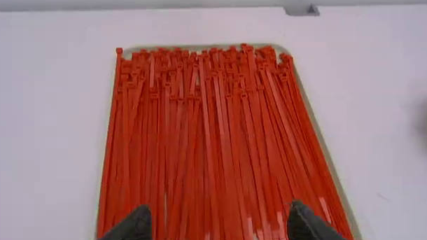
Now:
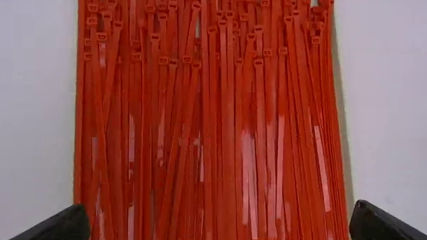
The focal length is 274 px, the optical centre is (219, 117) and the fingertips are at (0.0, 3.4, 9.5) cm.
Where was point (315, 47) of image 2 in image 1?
[284, 83]
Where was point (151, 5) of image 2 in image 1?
[164, 67]
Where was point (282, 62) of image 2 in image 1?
[261, 94]
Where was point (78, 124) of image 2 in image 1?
[108, 140]
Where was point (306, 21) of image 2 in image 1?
[274, 69]
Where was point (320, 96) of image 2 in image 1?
[294, 113]
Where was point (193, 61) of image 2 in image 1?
[195, 97]
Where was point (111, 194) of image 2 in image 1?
[131, 192]
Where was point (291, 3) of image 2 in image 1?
[262, 60]
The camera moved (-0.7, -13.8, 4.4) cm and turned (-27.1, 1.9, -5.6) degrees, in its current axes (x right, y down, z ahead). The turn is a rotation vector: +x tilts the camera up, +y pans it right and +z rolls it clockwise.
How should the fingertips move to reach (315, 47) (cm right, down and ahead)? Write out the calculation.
Same point in image 1: (284, 83)
Lens distortion: small
Corrected for the turn = (284, 83) rotated by (27.1, -1.9, 5.6) degrees = (296, -60)
Disparity in y = -60 - 47 = -107 px
Pixels from centre = -60 - 117 = -177 px
Depth = (focal length * move down - pixels from centre * move ahead) / disparity = (274 * (-13.8) - (-177) * 4.4) / (-107) = (-3781.2 - (-778.8)) / (-107) = -3002.4 / (-107) = 28.1 cm
Right of the camera = (x - centre x) * depth / focal length = (315 - 219) * 28.1 / 274 = 9.8 cm
Down from the camera = (y - centre y) * depth / focal length = (47 - 117) * 28.1 / 274 = -7.2 cm
Offset = (right, down, depth) - fingertips = (9.8, -7.2, 28.1) - (0.0, 3.4, 9.5) = (9.8, -10.6, 18.6) cm
Between the fingers? no
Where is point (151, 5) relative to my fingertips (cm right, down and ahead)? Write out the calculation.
Same point in image 1: (164, 67)
Lens distortion: small
Corrected for the turn = (164, 67) rotated by (27.1, -1.9, 5.6) degrees = (153, -102)
Disparity in y = -102 - 5 = -107 px
Pixels from centre = -102 - 117 = -219 px
Depth = (focal length * move down - pixels from centre * move ahead) / disparity = (274 * (-13.8) - (-219) * 4.4) / (-107) = (-3781.2 - (-963.6)) / (-107) = -2817.6 / (-107) = 26.3 cm
Right of the camera = (x - centre x) * depth / focal length = (151 - 219) * 26.3 / 274 = -6.5 cm
Down from the camera = (y - centre y) * depth / focal length = (5 - 117) * 26.3 / 274 = -10.8 cm
Offset = (right, down, depth) - fingertips = (-6.5, -10.8, 26.3) - (0.0, 3.4, 9.5) = (-6.5, -14.2, 16.8) cm
Between the fingers? no
